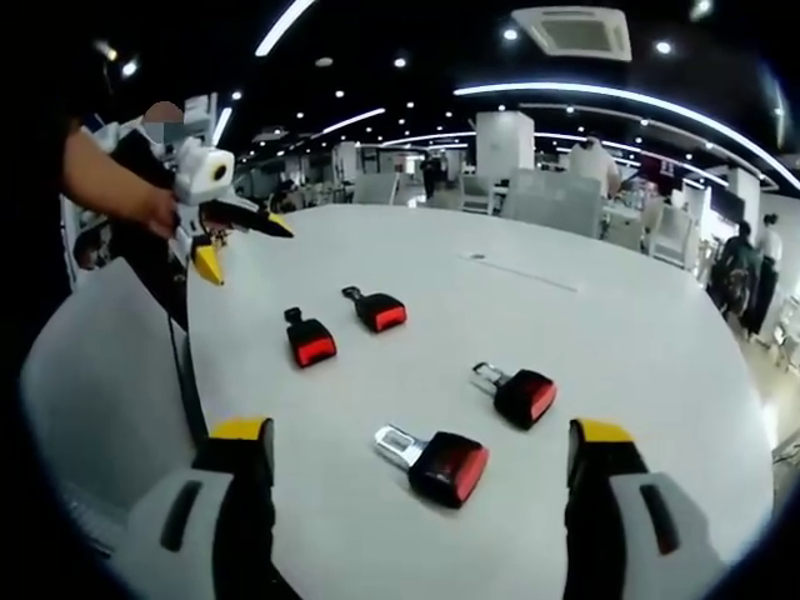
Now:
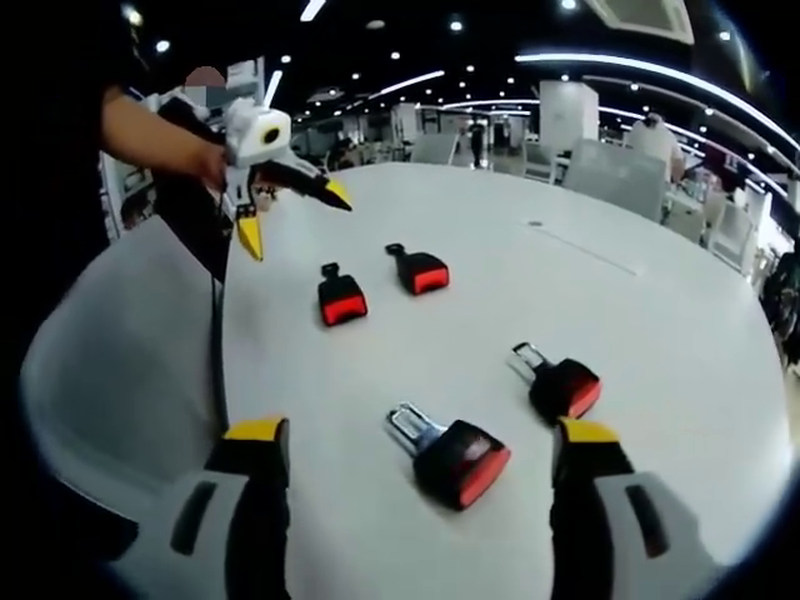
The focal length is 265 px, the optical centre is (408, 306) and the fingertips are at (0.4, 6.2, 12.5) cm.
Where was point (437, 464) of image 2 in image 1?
[429, 471]
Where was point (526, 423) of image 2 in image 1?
[496, 426]
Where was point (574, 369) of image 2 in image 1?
[529, 377]
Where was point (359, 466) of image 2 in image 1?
[357, 485]
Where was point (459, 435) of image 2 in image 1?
[443, 443]
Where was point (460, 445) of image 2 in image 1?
[447, 451]
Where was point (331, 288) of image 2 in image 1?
[299, 332]
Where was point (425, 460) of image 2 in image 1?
[418, 470]
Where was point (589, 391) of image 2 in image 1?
[545, 393]
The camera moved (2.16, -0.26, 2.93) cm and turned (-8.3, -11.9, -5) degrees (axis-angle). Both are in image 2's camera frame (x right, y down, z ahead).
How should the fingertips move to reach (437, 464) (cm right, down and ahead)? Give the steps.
In image 1: (429, 471)
Lens distortion: too large to triangulate
Depth ~ 13.4 cm
Right of the camera ~ 1.7 cm
Down from the camera ~ 9.2 cm
From the fingertips = (right, down, depth) - fingertips = (1.7, 9.2, 13.4) - (0.4, 6.2, 12.5) = (1.3, 3.0, 0.9) cm
Between the fingers? no
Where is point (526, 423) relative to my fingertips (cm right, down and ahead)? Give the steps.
In image 1: (496, 426)
Lens distortion: too large to triangulate
Depth ~ 17.3 cm
Right of the camera ~ 9.1 cm
Down from the camera ~ 8.9 cm
From the fingertips = (right, down, depth) - fingertips = (9.1, 8.9, 17.3) - (0.4, 6.2, 12.5) = (8.7, 2.7, 4.8) cm
Between the fingers? no
